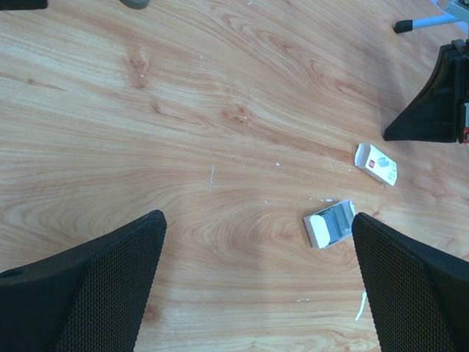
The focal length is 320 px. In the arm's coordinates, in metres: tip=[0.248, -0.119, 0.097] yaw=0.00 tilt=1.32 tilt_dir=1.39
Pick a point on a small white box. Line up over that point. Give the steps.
Small white box: pixel (373, 161)
Where the gripper would land: (182, 245)
Gap right in the image ≈ 0.211 m
Gap up in the image ≈ 0.119 m
Image right, in the arm's axes = (cos(yaw), sin(yaw)) = (cos(0.00), sin(0.00)) = (1.000, 0.000)
Image up, in the arm's axes = (-sin(yaw), cos(yaw)) = (0.000, 1.000)
Move = gap right * image right + gap up * image up = 0.211 * (1.000, 0.000) + 0.119 * (0.000, 1.000) = (0.211, 0.119) m
Target = tip + move = (0.248, -0.119) + (0.211, 0.119) = (0.459, 0.000) m
Length of the move = sqrt(0.211^2 + 0.119^2) = 0.242 m
Lined up to begin with (within 0.02 m)? 0.242 >= 0.02, so no
